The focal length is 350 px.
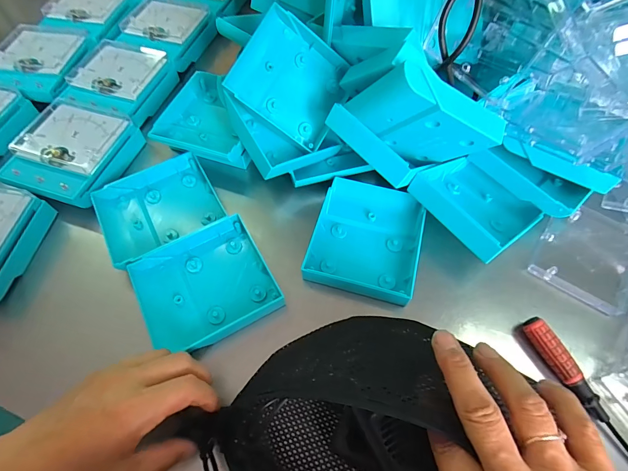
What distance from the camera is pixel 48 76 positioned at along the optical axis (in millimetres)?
447

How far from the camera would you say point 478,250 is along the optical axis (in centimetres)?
31.6

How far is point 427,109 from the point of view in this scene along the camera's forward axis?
28.9 centimetres

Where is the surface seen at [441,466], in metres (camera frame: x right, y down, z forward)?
(0.067, 0.122, 0.186)

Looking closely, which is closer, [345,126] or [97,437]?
[97,437]

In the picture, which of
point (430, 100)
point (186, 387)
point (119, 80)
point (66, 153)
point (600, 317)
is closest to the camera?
point (186, 387)

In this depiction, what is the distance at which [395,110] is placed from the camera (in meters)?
0.311

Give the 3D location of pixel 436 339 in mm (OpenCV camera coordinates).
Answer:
(76, 65, 221)

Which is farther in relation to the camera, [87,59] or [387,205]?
[87,59]

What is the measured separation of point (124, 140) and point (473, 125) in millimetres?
363

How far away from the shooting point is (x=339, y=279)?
0.340 metres

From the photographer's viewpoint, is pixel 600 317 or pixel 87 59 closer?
pixel 600 317

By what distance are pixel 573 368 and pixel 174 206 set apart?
402mm

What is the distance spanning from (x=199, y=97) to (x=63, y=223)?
213mm

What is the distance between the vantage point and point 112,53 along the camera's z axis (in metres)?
0.458

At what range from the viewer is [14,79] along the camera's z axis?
441 millimetres

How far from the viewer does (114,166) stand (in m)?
0.391

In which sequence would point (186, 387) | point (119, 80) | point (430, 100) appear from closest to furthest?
point (186, 387) → point (430, 100) → point (119, 80)

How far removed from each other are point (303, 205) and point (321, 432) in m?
0.234

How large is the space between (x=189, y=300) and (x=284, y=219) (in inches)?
5.64

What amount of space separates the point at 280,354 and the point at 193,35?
442 millimetres

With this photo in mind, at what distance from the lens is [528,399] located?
0.182 m

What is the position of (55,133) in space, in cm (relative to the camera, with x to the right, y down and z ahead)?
(-29.1, -11.4, 39.6)
